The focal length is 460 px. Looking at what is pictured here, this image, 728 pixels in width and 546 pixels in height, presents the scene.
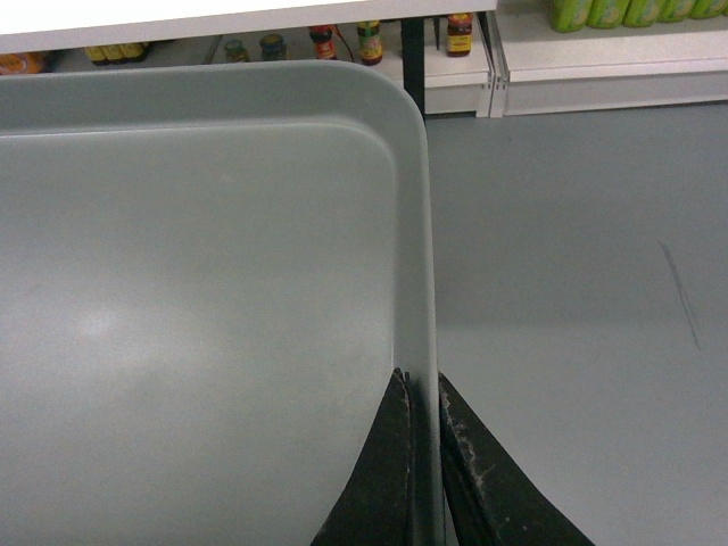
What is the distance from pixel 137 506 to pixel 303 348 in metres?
0.048

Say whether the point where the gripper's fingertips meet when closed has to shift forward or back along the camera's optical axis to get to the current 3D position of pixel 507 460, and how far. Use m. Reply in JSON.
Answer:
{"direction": "back", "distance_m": 0.032}

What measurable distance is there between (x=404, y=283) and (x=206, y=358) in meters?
0.051

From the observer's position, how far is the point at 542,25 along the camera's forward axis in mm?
1405

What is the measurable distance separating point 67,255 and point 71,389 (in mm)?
40

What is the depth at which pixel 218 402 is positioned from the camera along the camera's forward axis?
104 mm

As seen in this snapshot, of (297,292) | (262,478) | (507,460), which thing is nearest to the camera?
(507,460)

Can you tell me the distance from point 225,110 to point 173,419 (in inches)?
3.61

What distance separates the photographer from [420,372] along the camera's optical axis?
0.085 meters

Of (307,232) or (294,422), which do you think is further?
(307,232)

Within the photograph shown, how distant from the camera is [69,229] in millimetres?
130

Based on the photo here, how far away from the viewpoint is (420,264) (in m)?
0.100

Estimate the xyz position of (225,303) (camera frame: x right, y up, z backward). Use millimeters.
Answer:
(-37, -6, -117)

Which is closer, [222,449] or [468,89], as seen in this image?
[222,449]

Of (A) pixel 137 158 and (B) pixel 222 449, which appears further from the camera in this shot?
(A) pixel 137 158

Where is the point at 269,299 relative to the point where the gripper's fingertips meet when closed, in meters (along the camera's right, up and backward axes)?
(-0.035, 0.018, -0.016)

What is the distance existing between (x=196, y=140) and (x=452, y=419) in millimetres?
115

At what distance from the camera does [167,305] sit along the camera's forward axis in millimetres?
117

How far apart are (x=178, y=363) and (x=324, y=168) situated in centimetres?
6.7

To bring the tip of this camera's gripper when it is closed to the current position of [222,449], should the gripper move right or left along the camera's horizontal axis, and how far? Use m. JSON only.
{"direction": "left", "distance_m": 0.042}

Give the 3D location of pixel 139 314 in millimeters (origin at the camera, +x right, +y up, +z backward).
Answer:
(-59, -9, -116)

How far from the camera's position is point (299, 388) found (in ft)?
0.344

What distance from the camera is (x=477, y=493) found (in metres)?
0.065

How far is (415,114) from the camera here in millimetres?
119

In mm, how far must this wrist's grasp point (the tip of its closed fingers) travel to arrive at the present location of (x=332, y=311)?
27

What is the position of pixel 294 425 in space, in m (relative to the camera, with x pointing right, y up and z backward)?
(-0.017, -0.032, -0.101)

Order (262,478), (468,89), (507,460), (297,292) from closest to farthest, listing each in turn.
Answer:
1. (507,460)
2. (262,478)
3. (297,292)
4. (468,89)
